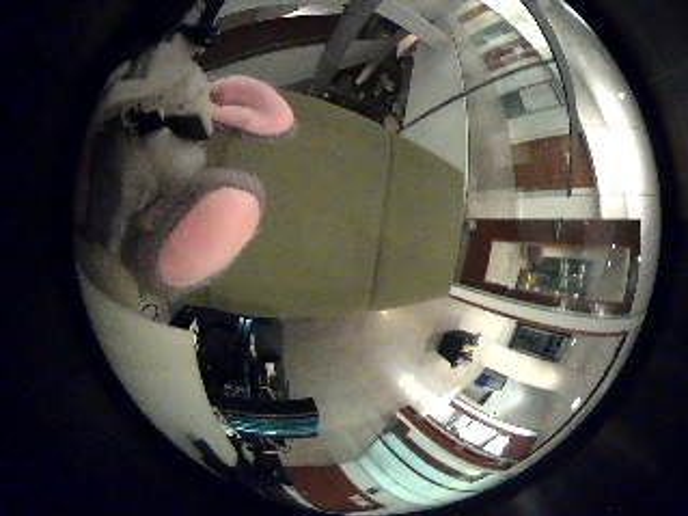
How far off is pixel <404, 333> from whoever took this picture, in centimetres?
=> The depth is 143.1 centimetres.
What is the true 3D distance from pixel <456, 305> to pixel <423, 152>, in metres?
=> Roughly 1.876 metres in a straight line.
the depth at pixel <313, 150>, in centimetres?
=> Its depth is about 42.6 centimetres.
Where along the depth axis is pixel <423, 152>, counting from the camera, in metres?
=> Close to 0.573 metres.
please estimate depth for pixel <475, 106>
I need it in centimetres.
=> Close to 117.5 centimetres.
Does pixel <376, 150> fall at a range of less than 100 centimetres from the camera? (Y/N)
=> Y
